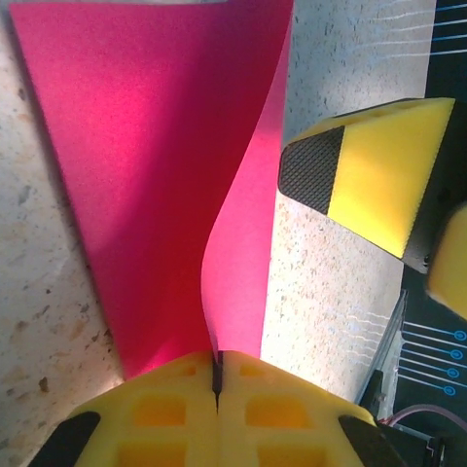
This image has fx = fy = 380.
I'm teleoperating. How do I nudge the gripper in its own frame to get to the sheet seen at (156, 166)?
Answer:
Shift 16 millimetres to the left, 45 millimetres up and 24 millimetres forward.
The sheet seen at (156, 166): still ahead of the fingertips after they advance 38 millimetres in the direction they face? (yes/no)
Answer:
No.
